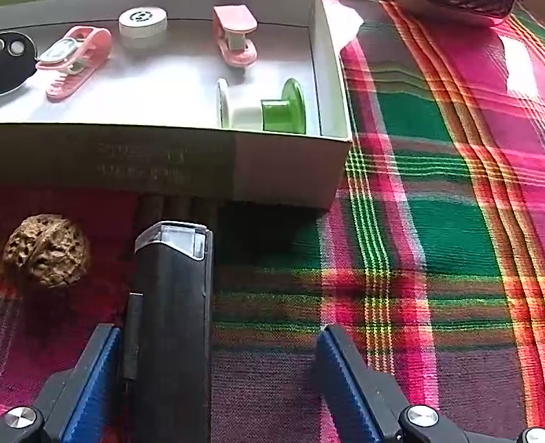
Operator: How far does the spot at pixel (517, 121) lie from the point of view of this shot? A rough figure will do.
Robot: ~219 mm.
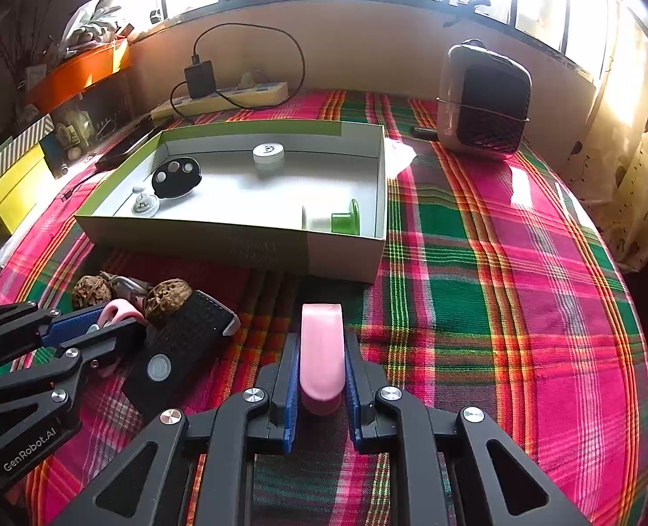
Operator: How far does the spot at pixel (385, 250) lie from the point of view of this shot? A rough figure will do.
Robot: ~169 mm.
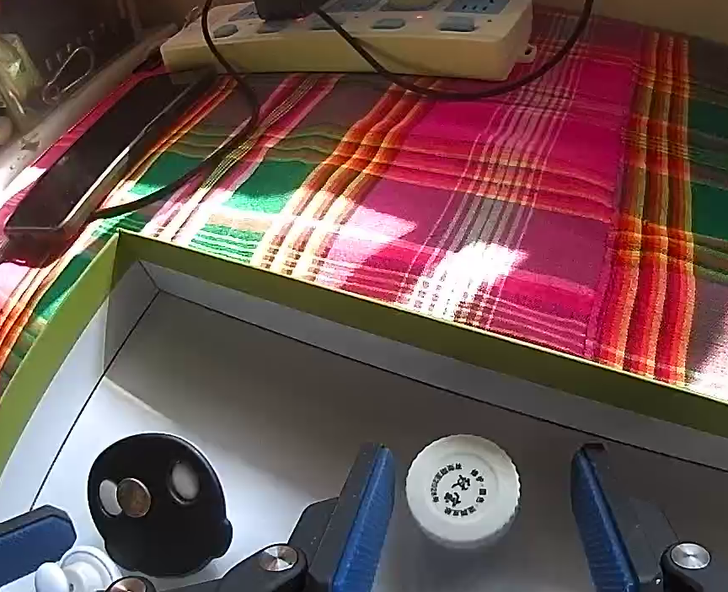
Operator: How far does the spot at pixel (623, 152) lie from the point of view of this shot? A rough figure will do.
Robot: ~203 mm.
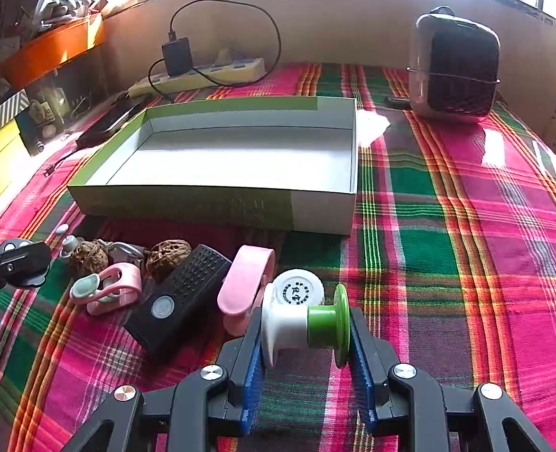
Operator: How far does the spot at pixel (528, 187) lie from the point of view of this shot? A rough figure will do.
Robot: ~205 mm.
